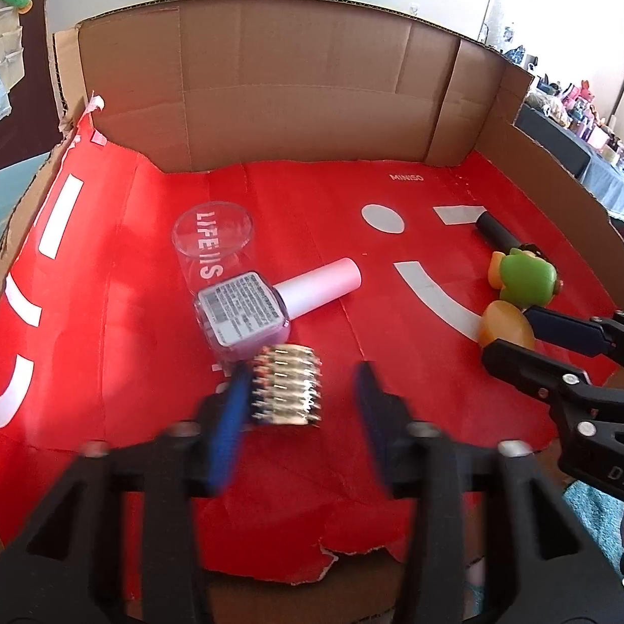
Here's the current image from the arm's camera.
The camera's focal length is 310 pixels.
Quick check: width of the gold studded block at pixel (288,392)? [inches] ~1.0 in
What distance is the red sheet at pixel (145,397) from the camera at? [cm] ~11.0 cm
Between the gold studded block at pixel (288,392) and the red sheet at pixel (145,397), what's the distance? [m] ~0.060 m
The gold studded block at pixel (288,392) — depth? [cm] ~10.5 cm
